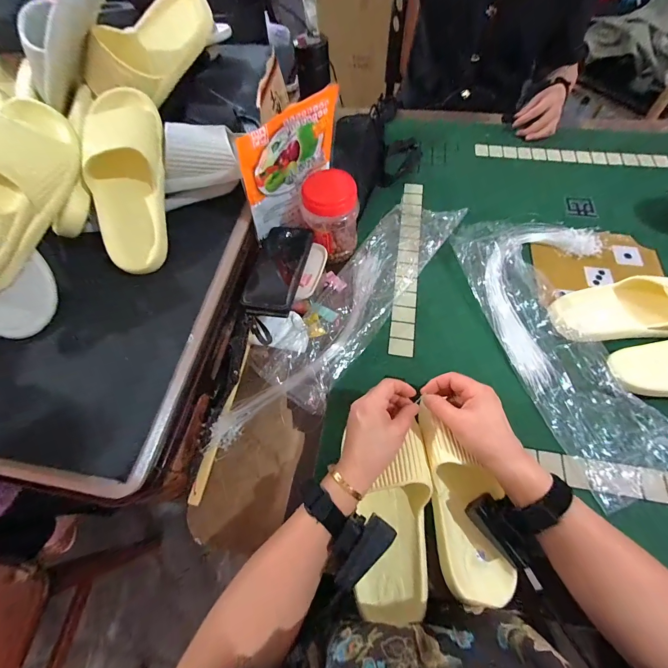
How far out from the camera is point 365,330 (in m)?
0.48

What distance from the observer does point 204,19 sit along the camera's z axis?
0.46 meters

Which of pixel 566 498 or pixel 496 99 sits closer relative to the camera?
pixel 566 498

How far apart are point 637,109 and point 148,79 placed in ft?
5.59

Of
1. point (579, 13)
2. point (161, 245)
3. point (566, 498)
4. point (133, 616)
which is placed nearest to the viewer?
point (566, 498)

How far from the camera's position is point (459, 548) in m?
0.37

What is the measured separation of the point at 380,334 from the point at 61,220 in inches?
18.60

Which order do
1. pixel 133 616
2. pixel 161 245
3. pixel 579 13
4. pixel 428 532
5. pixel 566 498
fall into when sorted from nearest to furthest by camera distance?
pixel 566 498 → pixel 428 532 → pixel 161 245 → pixel 579 13 → pixel 133 616

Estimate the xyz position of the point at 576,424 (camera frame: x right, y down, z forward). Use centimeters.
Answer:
(33.5, 12.4, 43.7)

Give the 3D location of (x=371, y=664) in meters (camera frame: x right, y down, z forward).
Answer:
(0.028, 0.251, 0.241)

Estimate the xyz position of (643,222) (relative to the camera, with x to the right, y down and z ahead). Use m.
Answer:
(0.605, -0.218, 0.619)

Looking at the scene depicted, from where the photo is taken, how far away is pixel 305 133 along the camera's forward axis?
1.513 feet

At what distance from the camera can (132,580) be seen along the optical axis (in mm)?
933

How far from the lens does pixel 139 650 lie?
0.87m

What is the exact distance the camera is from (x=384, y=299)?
0.54 m

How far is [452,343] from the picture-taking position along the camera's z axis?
1.664 feet

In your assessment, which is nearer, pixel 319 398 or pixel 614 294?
pixel 319 398

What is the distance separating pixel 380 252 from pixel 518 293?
0.24m

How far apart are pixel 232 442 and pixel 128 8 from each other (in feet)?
2.65

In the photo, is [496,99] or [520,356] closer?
[520,356]

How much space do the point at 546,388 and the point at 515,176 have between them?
491mm

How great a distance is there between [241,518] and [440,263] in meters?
0.50

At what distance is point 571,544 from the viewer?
1.042ft
